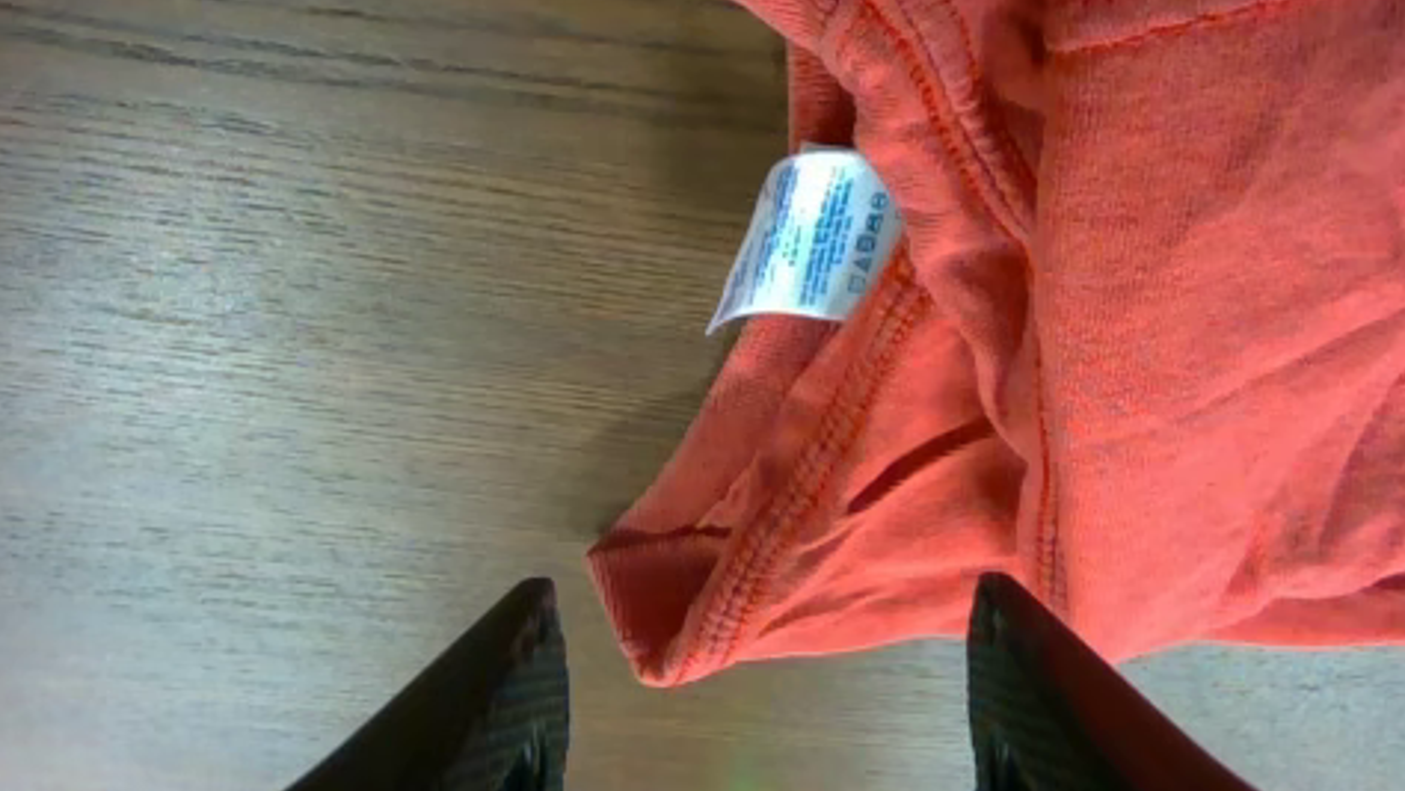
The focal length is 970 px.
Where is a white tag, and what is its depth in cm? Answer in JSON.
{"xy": [825, 223], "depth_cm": 15.2}
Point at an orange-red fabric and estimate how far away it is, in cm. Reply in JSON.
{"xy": [1255, 34], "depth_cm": 10.5}
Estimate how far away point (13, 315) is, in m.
0.18
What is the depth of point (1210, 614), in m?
0.17
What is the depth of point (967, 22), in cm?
11.3
